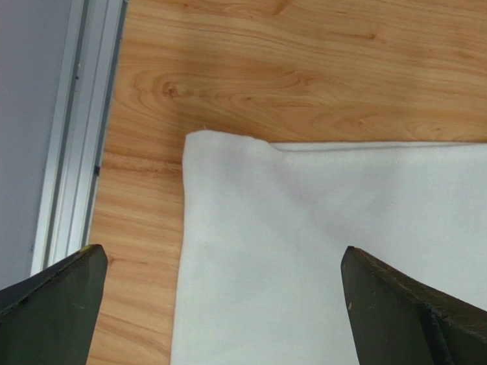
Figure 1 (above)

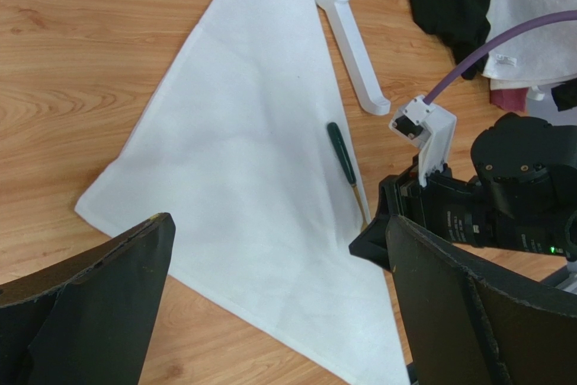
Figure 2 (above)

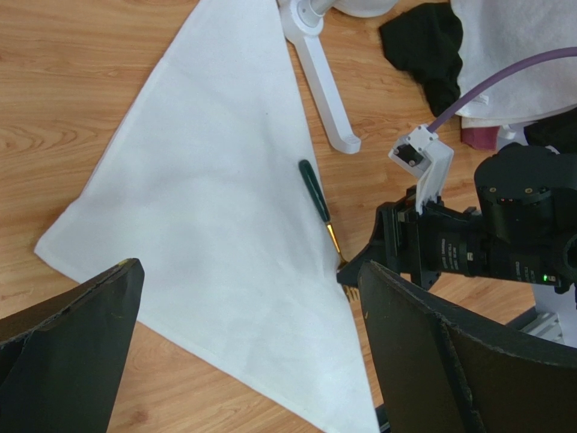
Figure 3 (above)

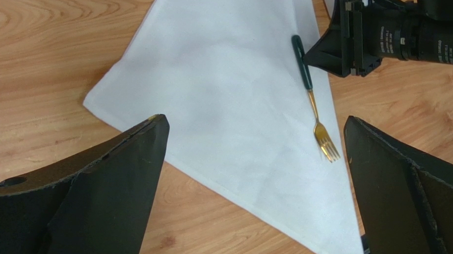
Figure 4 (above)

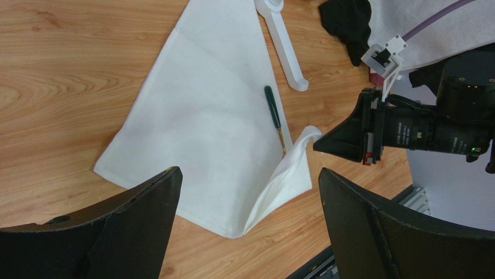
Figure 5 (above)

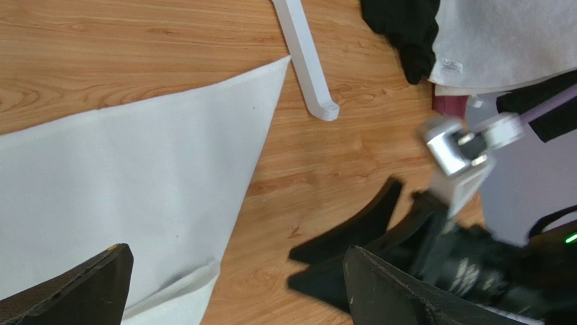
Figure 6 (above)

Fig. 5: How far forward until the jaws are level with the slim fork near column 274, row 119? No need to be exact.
10 in
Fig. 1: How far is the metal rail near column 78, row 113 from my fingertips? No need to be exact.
8 in
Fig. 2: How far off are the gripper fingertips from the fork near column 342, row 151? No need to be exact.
14 in
